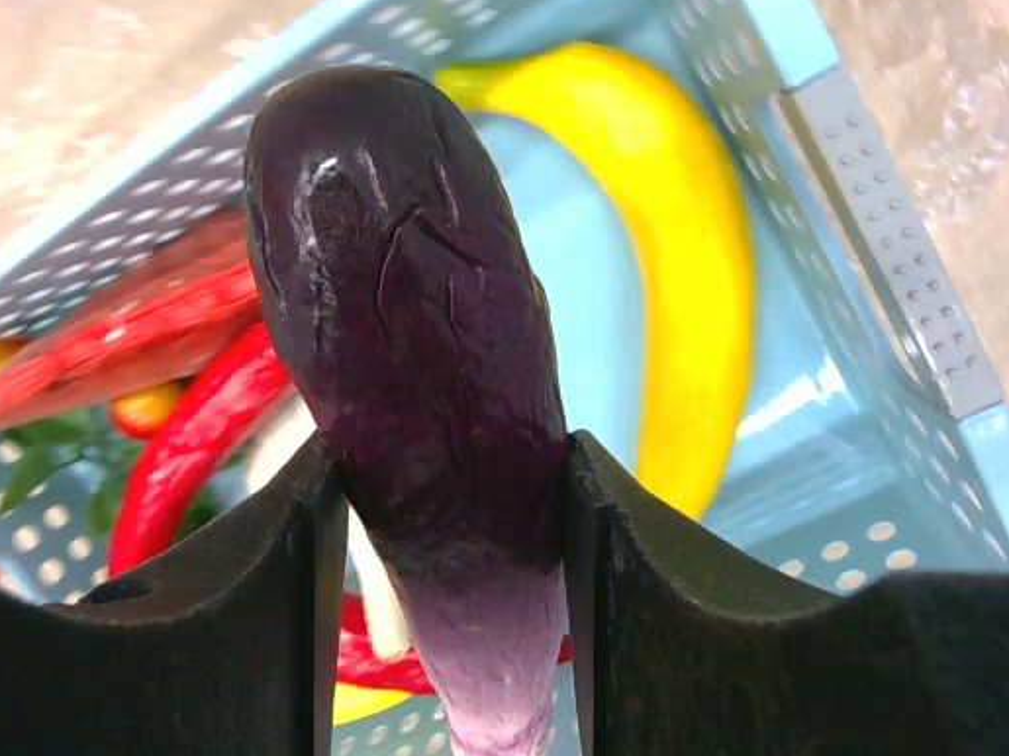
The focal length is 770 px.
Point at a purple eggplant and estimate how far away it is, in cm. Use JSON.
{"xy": [408, 333], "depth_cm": 11.0}
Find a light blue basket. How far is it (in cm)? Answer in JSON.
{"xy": [882, 206], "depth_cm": 15.4}
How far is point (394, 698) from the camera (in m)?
0.26
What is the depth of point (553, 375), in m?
0.13
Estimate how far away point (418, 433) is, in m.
0.12
